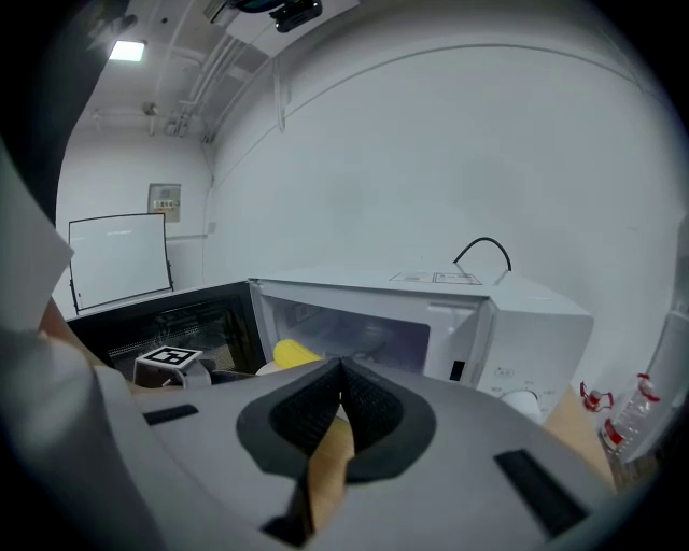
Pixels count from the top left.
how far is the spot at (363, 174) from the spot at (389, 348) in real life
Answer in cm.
Approx. 71.1 cm.

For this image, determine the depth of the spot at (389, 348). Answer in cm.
Approx. 35.5 cm.

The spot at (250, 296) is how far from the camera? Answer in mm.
Approx. 259 mm.

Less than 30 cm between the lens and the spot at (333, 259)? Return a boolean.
False

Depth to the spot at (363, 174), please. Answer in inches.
Approx. 26.6 in.

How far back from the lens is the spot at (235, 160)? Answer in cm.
Approx. 130.7 cm.

